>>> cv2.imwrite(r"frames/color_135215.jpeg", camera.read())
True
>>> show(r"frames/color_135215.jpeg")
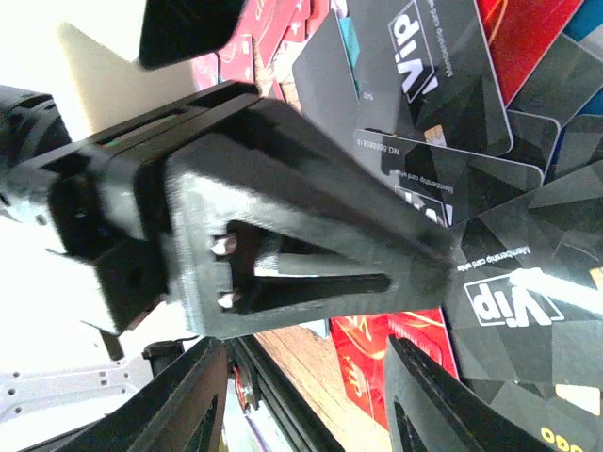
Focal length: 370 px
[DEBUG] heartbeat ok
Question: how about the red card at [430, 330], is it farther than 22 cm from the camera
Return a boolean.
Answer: false

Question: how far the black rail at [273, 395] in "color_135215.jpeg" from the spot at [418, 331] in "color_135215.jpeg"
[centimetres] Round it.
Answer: 32 cm

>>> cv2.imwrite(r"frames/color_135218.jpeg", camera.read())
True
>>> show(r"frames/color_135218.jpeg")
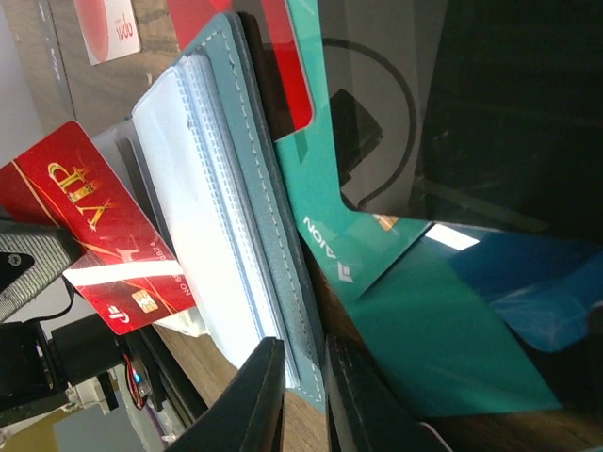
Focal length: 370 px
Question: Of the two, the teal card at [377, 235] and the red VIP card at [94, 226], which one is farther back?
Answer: the red VIP card

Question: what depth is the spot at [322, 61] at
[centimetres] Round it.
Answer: 7 cm

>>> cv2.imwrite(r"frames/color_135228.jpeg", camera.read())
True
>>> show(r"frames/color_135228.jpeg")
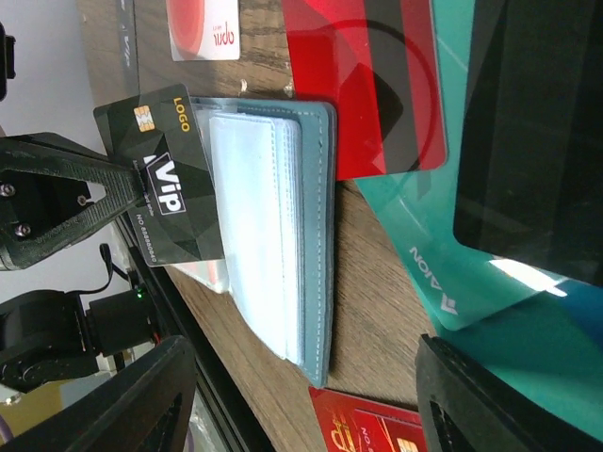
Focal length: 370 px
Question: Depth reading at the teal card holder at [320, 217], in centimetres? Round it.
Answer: 12 cm

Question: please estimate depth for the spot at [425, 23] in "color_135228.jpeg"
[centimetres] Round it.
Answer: 8 cm

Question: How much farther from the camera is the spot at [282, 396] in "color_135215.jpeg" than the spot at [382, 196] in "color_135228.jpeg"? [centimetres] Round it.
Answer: 30 cm

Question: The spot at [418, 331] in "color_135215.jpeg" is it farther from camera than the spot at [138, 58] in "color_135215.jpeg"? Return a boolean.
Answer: true

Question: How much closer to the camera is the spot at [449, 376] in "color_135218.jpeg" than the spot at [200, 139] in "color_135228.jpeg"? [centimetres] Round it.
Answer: 10 cm

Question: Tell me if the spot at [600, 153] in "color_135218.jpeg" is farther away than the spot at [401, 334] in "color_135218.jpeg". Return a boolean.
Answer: false

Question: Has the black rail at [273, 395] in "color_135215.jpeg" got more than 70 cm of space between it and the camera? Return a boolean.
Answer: false

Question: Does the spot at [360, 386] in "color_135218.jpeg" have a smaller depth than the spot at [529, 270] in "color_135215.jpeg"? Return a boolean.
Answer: true

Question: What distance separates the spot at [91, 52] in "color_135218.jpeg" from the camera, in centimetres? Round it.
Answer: 19 cm

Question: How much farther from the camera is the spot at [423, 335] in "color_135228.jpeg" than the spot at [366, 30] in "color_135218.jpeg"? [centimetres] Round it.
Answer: 4 cm

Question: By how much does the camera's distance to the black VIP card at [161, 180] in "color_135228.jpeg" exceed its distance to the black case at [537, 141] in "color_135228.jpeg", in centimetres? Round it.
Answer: 12 cm

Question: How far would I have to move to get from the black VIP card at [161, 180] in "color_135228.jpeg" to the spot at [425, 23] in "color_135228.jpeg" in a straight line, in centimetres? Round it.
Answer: 14 cm

